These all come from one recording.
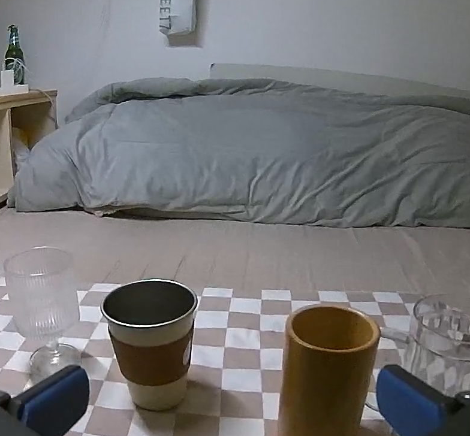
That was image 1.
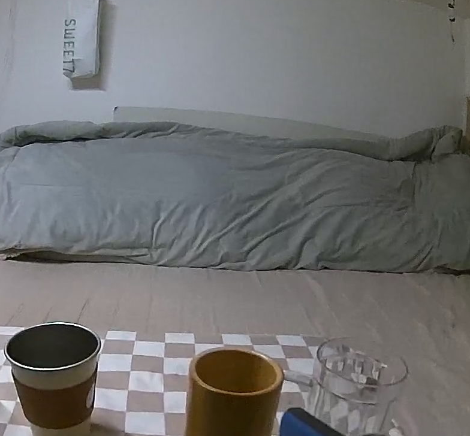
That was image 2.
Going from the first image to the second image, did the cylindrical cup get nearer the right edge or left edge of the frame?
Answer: Left edge
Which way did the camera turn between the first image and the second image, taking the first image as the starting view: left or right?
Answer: Right
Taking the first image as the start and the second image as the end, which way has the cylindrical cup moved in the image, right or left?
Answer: Left
